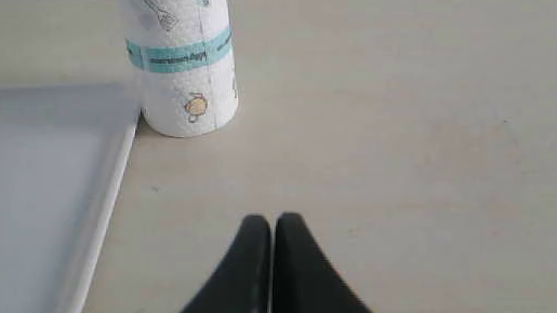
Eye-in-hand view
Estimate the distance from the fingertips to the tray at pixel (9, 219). ~300 mm.
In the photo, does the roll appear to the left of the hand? Yes.
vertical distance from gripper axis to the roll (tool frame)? 13 mm up.
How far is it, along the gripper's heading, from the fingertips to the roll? ~265 mm.
